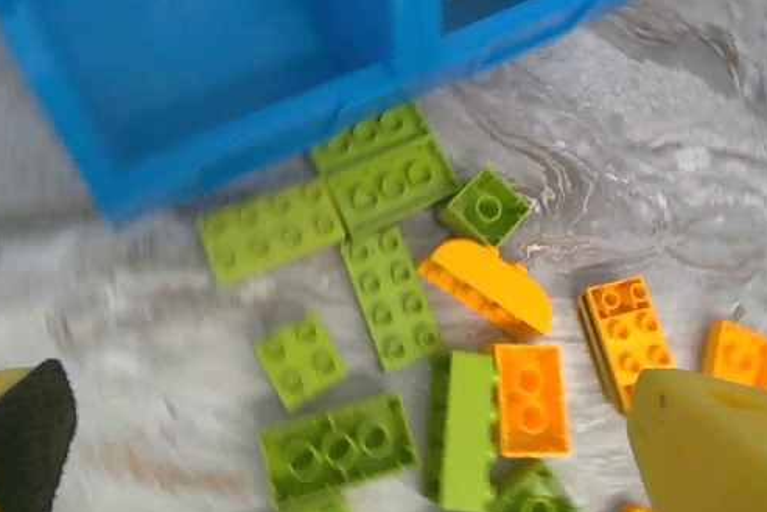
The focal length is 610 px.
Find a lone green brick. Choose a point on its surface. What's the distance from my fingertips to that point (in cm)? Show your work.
Where the fingertips would meet: pixel (344, 401), depth ~ 9.3 cm
Lone green brick: pixel (301, 358), depth ~ 27.0 cm
Ahead = object depth - fingertip depth = 27.0 - 9.3 = 17.7 cm
Right of the fingertips ~ -1.7 cm
Down from the fingertips ~ 4.8 cm
Total distance = sqrt(ahead**2 + right**2 + down**2) = sqrt(17.7**2 + (-1.7)**2 + 4.8**2) = 18.4 cm
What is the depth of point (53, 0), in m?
0.326
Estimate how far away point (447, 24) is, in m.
0.358
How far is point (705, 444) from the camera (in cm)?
7.3
